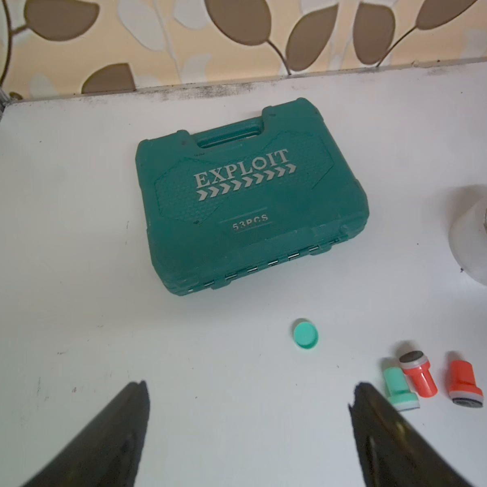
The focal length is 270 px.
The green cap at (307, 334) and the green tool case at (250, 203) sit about 0.148 metres from each other.
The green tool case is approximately 0.238 metres in width.
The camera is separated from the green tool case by 0.302 metres.
